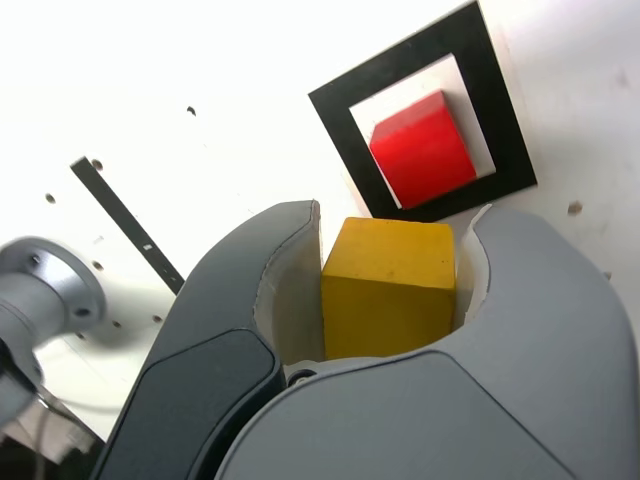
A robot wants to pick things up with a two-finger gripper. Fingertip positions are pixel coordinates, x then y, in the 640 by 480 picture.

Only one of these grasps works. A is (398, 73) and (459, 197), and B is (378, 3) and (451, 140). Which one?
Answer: A

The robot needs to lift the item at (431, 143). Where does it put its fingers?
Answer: [[372, 168], [478, 115]]

